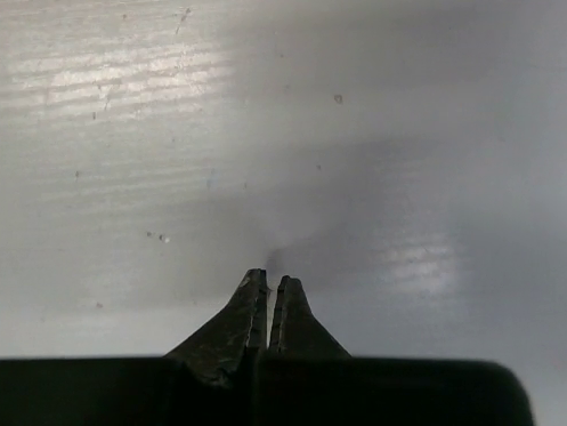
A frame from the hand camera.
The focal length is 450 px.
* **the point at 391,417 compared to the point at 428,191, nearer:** the point at 391,417
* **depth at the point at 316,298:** 0.166 m
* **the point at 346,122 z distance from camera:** 0.148 m
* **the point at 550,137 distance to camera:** 0.152 m
